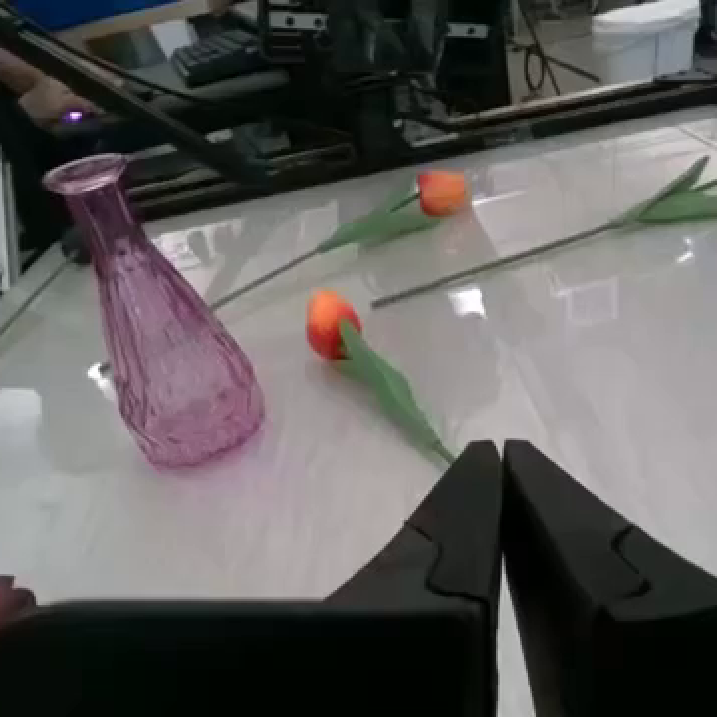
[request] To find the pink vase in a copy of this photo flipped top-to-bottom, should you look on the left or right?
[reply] left
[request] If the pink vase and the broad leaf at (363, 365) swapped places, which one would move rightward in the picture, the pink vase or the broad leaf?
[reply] the pink vase
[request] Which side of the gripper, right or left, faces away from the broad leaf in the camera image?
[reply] right
